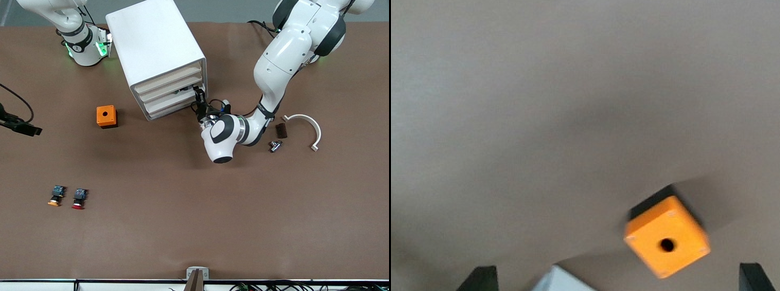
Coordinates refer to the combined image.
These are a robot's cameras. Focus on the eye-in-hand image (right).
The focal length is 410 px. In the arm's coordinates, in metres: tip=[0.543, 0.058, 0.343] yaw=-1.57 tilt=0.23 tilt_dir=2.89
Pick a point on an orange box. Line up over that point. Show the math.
Orange box: pixel (667, 238)
Going straight down, the gripper lands at: (650, 75)
Gap right in the image ≈ 0.022 m
Gap up in the image ≈ -0.197 m
Image right, in the arm's axes = (cos(yaw), sin(yaw)) = (cos(-1.57), sin(-1.57)) = (0.001, -1.000)
Image up, in the arm's axes = (-sin(yaw), cos(yaw)) = (1.000, 0.001)
Move = gap right × image right + gap up × image up = 0.022 × (0.001, -1.000) + (-0.197) × (1.000, 0.001) = (-0.197, -0.022) m
New position = tip + move = (0.543, 0.058) + (-0.197, -0.022) = (0.346, 0.036) m
Distance to move = √((-0.197)² + (-0.022)²) = 0.198 m
Already lined up (within 0.02 m)? 0.198 ≥ 0.02, so no
